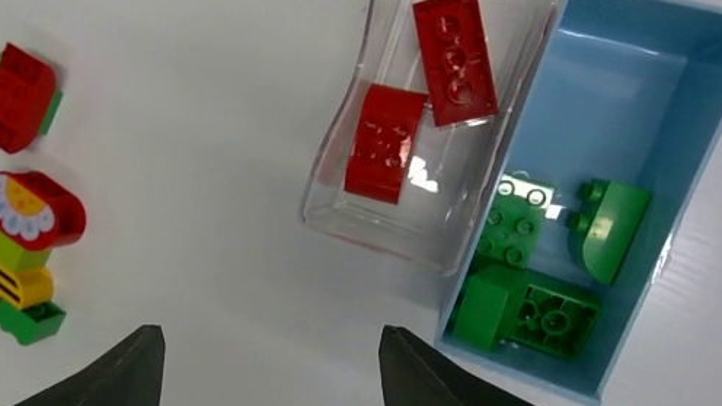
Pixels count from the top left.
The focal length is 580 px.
<question>Work out how long the green lego brick at x=606, y=226 is. Roughly is fine.</question>
<answer>about 4 centimeters</answer>
<question>What is the depth value of the light blue bin? Roughly is fine.</question>
<answer>about 29 centimeters</answer>
<question>How far are the green lego brick at x=606, y=226 and the light blue bin at x=635, y=85 from each other? Roughly is fine.</question>
<answer>about 8 centimeters</answer>
